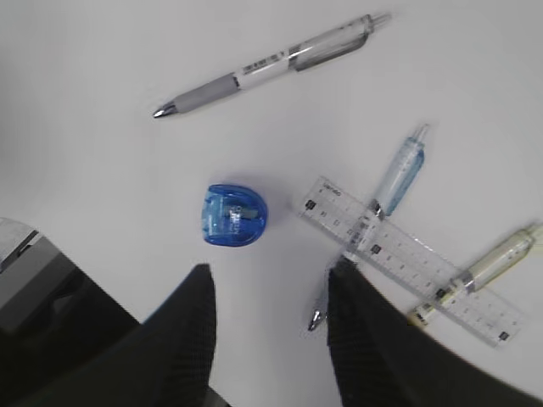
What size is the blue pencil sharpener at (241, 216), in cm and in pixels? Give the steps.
True size ~ 4.0 cm
Edge pixels: (201, 212), (266, 219)
Size in the image = sqrt((266 - 201)**2 + (219 - 212)**2) = 65 px
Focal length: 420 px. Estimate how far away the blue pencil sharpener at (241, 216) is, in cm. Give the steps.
Distance = focal length * true size / size in the image = 420 * 4.0 / 65 = 25.8 cm
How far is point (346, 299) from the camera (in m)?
0.096
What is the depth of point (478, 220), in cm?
26.2
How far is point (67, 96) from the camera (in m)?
0.262
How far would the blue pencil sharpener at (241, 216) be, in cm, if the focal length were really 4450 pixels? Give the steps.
Distance = focal length * true size / size in the image = 4450 * 4.0 / 65 = 273.8 cm
